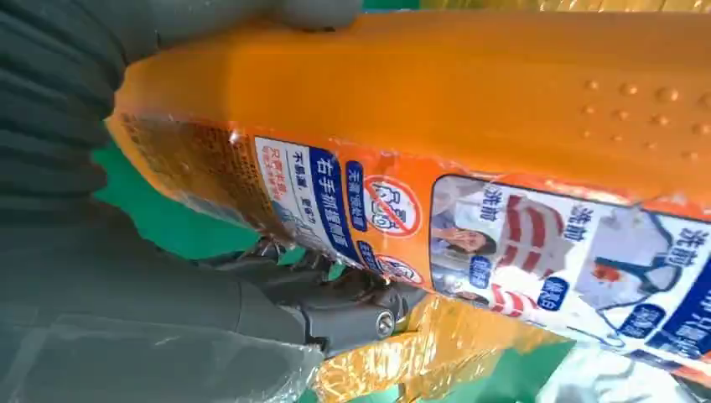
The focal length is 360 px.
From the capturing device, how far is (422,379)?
489 mm

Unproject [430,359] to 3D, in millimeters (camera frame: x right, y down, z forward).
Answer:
(94, 195, 452)

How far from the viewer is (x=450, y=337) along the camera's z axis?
16.79 inches

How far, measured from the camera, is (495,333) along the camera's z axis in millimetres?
458

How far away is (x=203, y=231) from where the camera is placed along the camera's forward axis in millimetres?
235

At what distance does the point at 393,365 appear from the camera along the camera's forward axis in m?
0.43

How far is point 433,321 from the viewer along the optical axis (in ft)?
1.28

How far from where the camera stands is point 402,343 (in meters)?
0.40

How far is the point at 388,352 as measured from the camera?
40.4cm

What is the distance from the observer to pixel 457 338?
43.5 cm
